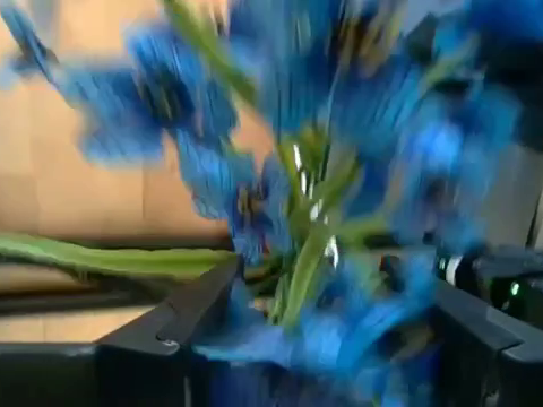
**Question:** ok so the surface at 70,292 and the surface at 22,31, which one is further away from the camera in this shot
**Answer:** The surface at 70,292.

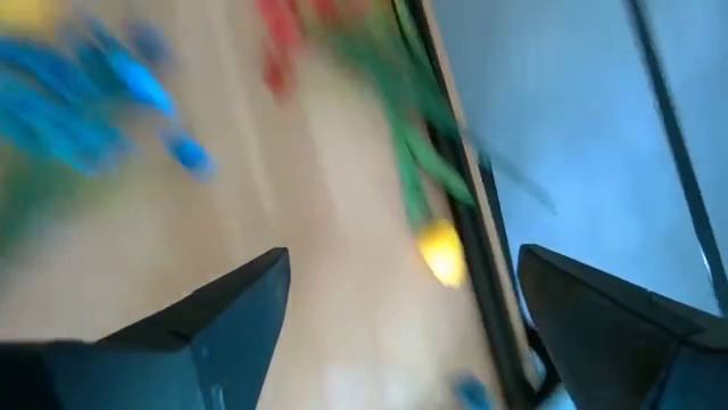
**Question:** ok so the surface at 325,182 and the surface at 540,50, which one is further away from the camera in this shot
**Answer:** The surface at 540,50.

